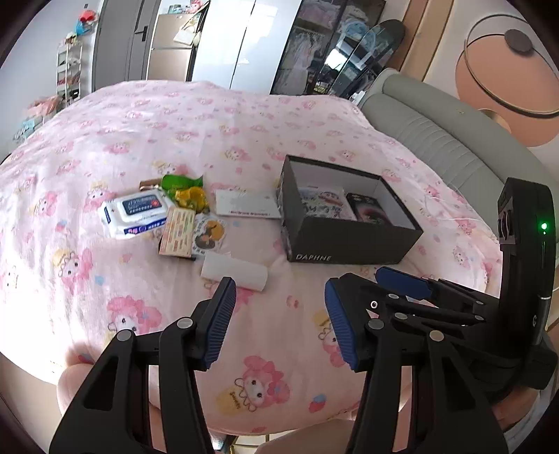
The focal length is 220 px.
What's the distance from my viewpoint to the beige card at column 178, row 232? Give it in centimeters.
34.3
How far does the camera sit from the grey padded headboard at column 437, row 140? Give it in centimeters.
75.4
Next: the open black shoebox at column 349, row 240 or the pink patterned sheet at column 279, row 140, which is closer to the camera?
open black shoebox
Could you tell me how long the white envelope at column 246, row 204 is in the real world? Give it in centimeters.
13.6
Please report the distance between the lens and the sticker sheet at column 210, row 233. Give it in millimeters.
371
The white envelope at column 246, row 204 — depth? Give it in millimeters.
462
